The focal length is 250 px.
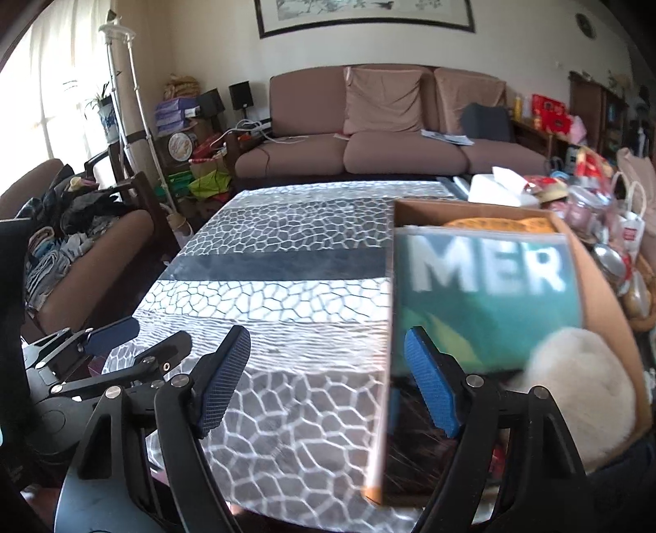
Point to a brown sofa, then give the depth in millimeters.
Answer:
[389,135], 1286 millimeters

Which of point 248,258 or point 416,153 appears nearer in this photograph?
point 248,258

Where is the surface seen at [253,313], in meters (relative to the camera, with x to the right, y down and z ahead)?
(-0.122, 0.082, 0.411)

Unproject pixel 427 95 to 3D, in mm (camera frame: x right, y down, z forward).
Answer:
(689, -1151, 1344)

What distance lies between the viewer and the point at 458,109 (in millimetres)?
1276

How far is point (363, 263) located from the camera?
0.478 m

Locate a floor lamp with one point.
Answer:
[139,89]

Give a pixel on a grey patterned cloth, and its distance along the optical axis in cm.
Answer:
(287, 295), 43.6 cm

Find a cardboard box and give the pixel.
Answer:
(590, 271)

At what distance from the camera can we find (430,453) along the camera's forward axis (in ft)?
0.512

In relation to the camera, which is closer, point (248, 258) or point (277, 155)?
point (248, 258)

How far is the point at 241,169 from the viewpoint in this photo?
1300 mm

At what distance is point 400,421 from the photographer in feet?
0.616

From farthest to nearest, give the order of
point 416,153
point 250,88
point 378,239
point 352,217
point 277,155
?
point 250,88, point 277,155, point 416,153, point 352,217, point 378,239

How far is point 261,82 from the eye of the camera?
62.68 inches

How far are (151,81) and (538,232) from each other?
247.0 cm

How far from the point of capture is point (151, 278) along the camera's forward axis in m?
0.944

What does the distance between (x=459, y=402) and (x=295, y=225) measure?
0.584 metres

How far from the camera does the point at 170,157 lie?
1640mm

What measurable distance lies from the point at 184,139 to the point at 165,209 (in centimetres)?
67.5
